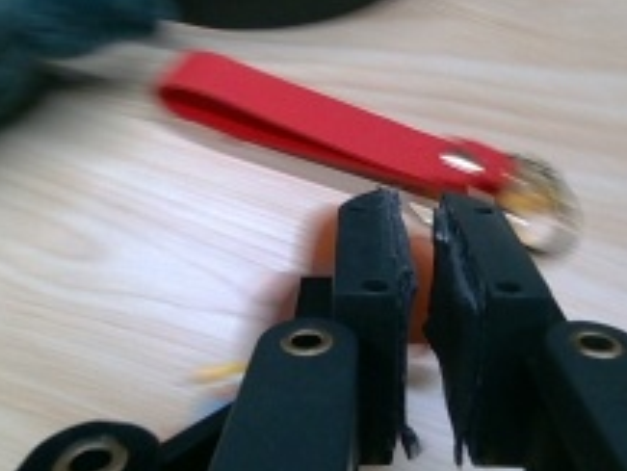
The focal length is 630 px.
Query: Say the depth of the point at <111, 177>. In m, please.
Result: 0.184 m
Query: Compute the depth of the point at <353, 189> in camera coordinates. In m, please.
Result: 0.179 m
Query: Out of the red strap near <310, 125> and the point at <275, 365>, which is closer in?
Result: the point at <275, 365>
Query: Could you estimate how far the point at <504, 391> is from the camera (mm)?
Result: 78 mm
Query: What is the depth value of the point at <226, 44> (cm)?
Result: 21.8 cm
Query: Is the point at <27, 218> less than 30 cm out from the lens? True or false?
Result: true
